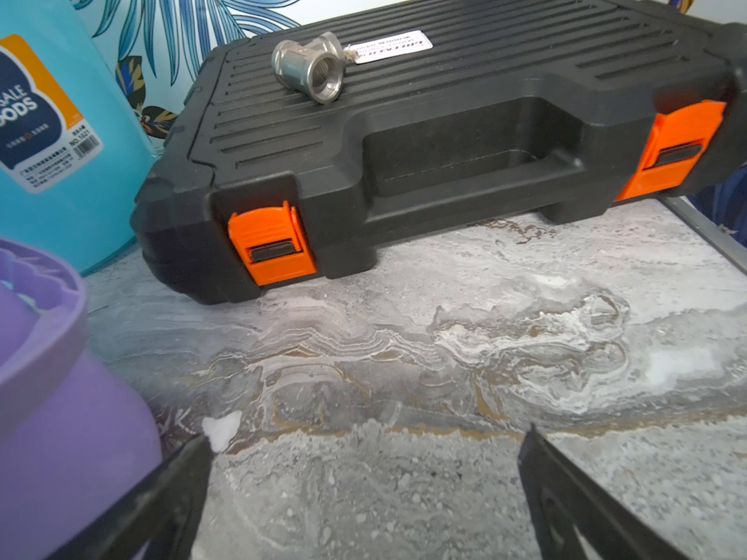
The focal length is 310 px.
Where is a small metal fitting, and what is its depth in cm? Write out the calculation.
Position in the image: (311, 66)
Endpoints: (279, 43), (343, 79)
Size in pixels = sqrt((343 - 279)^2 + (79 - 43)^2) = 73 px
Real size: about 4.8 cm
Depth = focal length * real size / size in pixels = 310 * 4.8 / 73 = 20.4 cm
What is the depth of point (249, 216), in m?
0.166
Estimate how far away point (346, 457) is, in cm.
13.8
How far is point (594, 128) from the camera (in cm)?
16.5
